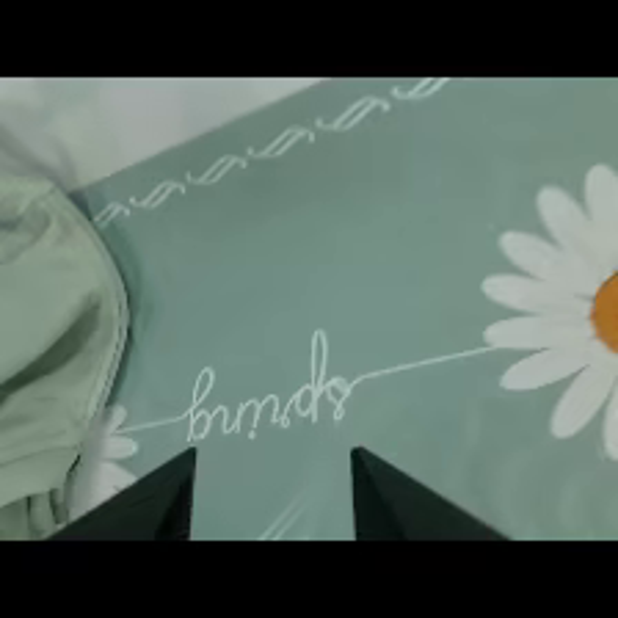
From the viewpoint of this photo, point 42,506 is 38.2 cm away.
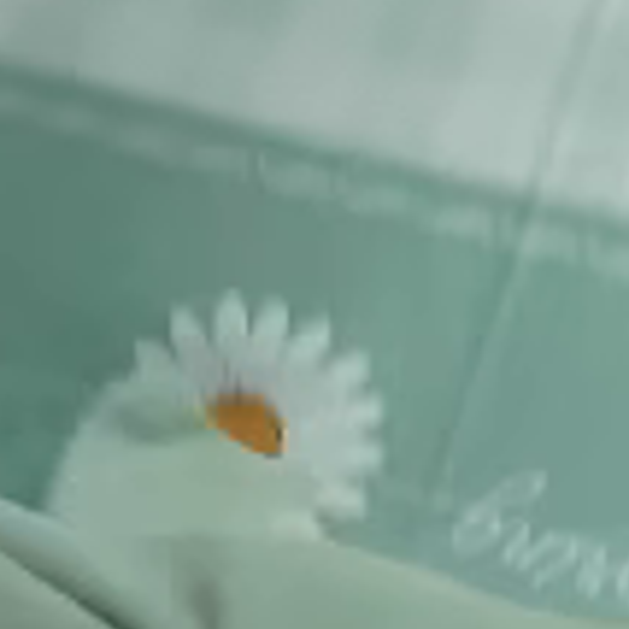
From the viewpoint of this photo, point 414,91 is 58.2 cm away.
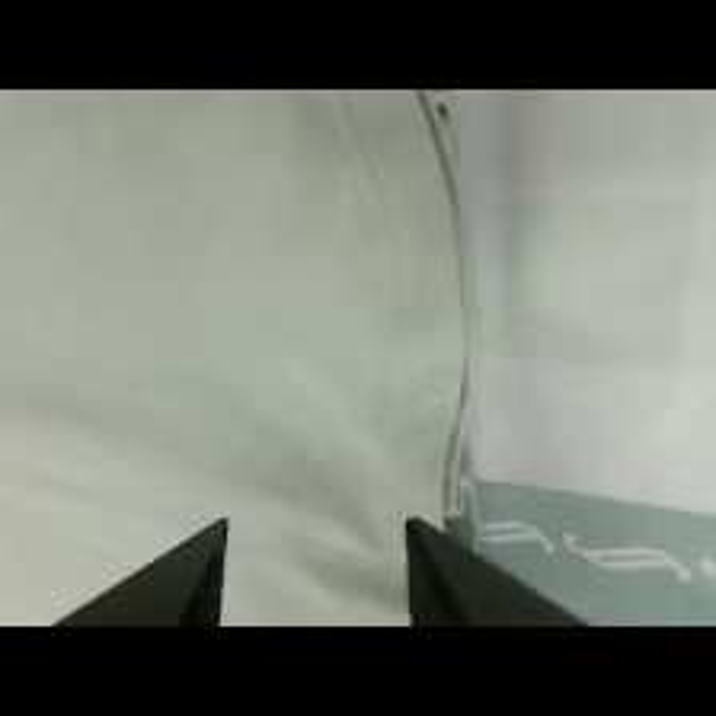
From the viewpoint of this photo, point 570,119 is 15.9 cm away.
